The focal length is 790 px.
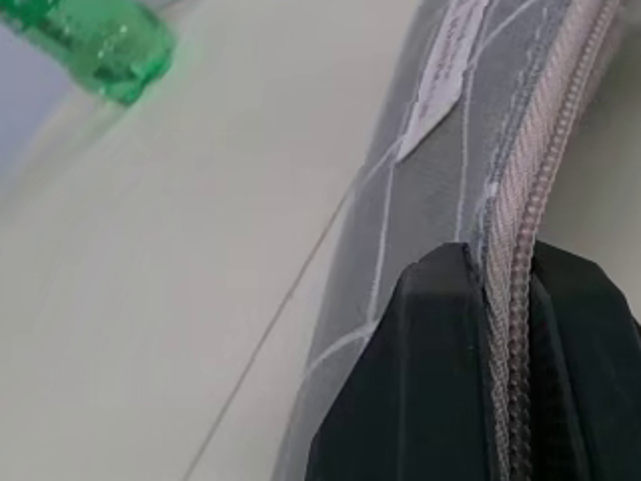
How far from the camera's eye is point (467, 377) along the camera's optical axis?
0.07m

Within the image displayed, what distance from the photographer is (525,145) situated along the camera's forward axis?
86mm

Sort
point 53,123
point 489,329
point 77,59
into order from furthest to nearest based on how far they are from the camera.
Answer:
point 53,123 > point 77,59 > point 489,329

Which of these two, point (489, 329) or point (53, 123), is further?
point (53, 123)

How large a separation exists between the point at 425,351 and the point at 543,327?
0.01 meters

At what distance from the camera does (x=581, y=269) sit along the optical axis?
78 mm

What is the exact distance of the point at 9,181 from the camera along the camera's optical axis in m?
0.55

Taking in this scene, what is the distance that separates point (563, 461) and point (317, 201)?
216 millimetres

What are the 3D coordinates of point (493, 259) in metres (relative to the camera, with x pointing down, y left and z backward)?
(0.002, -0.018, -0.079)

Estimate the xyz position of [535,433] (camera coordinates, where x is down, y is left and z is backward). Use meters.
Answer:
(0.017, -0.019, -0.070)

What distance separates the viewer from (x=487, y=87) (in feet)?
0.38

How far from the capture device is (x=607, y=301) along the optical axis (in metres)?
0.07

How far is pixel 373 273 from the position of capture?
0.14 m

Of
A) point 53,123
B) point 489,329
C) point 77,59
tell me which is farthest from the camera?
point 53,123

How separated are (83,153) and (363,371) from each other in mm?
442

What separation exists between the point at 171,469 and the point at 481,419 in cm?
19.5

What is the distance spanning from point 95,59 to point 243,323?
25.4cm

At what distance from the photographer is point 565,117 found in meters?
0.09

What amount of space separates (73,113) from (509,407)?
51.5 centimetres

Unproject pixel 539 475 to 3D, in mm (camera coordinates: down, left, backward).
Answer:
(21, -19, -68)

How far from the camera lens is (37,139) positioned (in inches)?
22.21
